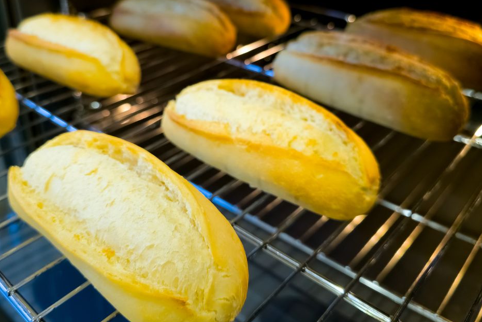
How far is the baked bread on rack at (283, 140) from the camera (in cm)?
31.5
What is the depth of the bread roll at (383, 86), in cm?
37.6
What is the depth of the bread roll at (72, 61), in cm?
38.8
